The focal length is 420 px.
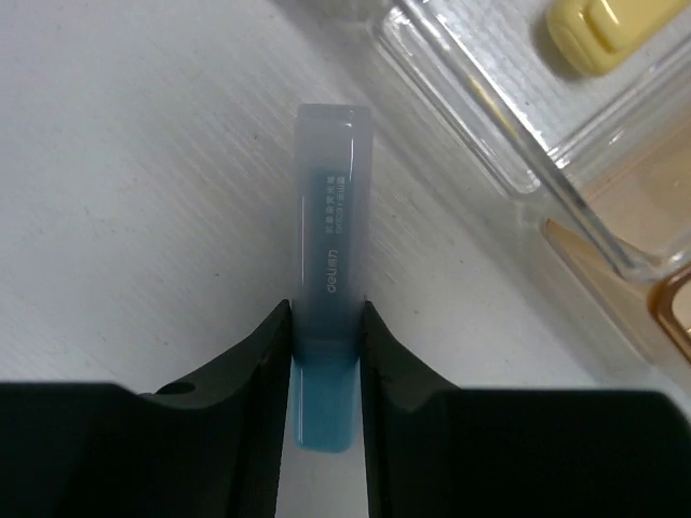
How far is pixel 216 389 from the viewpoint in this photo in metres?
0.076

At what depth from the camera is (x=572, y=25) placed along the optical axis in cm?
11.2

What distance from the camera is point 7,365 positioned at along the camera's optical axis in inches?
6.57

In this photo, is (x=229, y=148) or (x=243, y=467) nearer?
(x=243, y=467)

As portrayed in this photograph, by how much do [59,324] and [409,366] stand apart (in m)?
0.141

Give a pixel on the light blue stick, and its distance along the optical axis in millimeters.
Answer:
(333, 194), 120 millimeters

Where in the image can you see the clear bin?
(475, 119)

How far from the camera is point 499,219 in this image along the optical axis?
0.138 metres

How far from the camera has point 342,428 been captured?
14.1cm

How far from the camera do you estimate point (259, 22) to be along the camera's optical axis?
0.407 ft

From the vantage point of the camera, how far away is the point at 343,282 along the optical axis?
0.416ft

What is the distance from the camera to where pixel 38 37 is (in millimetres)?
129

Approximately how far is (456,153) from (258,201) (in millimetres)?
66

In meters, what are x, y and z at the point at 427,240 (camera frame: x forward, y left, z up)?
(0.141, -0.027, 0.008)

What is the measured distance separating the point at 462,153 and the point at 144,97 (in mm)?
102

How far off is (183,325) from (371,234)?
0.078m

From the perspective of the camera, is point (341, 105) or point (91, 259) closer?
point (341, 105)

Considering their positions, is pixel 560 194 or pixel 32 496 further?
pixel 560 194

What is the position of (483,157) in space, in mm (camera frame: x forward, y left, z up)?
(132, -43, 34)
